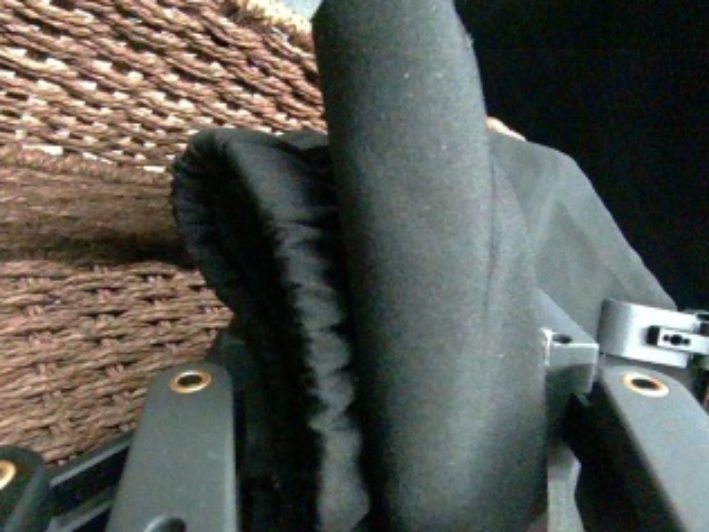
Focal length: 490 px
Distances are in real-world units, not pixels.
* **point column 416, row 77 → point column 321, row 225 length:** 1.0 inches
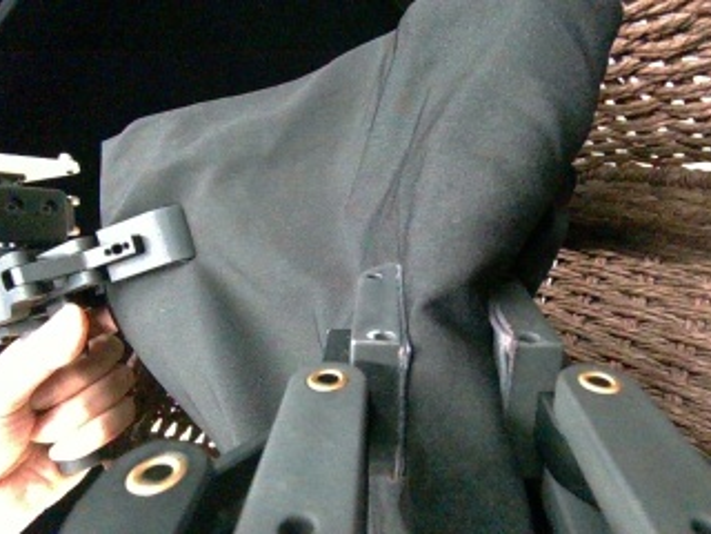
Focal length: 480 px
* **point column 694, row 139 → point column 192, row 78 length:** 41.1 inches
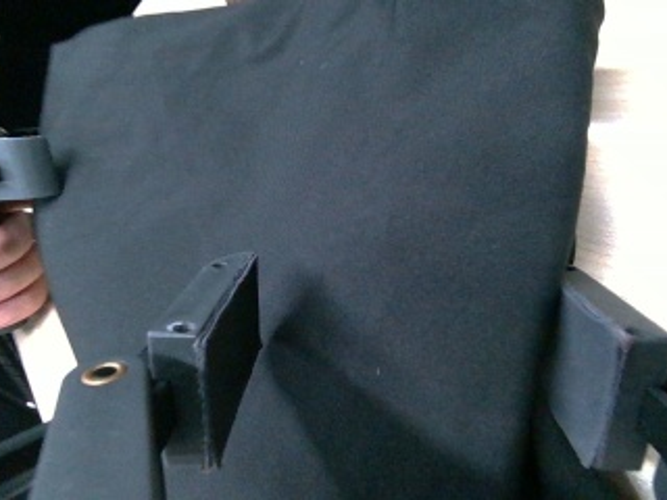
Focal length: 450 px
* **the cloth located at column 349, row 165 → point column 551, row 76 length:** 2.0 inches
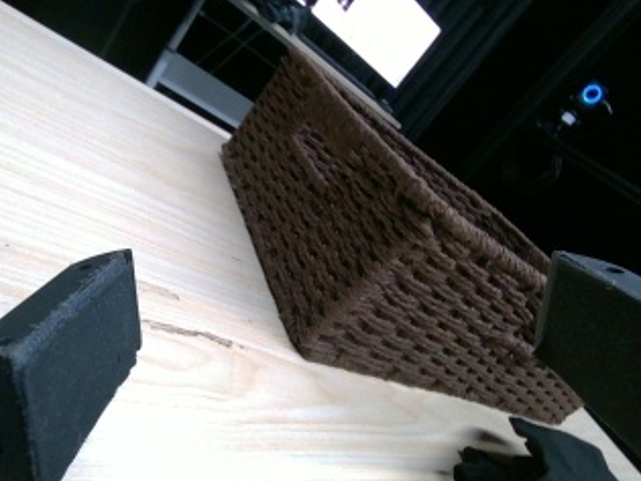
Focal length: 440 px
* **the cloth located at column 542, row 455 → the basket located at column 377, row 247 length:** 6.9 inches
